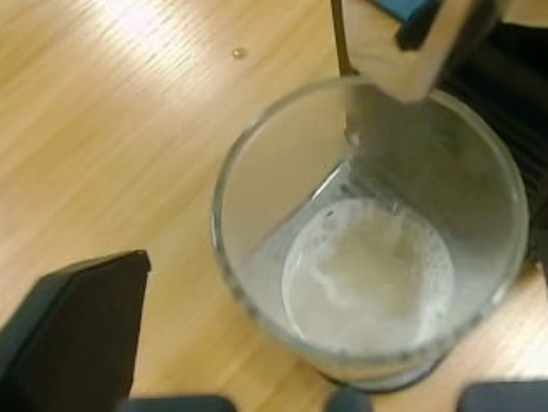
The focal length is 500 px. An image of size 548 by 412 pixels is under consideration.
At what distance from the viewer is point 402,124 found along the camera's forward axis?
0.436ft

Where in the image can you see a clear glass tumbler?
[366,235]

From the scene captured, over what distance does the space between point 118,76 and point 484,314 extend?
0.774ft

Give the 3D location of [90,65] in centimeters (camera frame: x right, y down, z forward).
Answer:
(-9.4, -7.1, 28.8)

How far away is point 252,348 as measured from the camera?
21.0 centimetres

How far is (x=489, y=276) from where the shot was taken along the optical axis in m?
0.11

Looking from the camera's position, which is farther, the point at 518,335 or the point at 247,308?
the point at 518,335

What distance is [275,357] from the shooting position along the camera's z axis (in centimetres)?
20.7

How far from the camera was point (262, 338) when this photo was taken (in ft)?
0.69

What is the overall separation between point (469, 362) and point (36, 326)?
0.17 metres

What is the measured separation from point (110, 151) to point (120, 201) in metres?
0.03

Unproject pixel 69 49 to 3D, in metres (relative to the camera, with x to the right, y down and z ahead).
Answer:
(-0.106, -0.080, 0.295)

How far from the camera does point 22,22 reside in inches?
12.10

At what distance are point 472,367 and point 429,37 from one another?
0.520 ft

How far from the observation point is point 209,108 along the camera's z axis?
0.875 feet

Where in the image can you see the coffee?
(366, 277)

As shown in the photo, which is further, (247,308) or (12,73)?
(12,73)

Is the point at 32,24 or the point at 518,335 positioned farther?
the point at 32,24

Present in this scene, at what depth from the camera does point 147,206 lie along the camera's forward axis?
24.8 cm
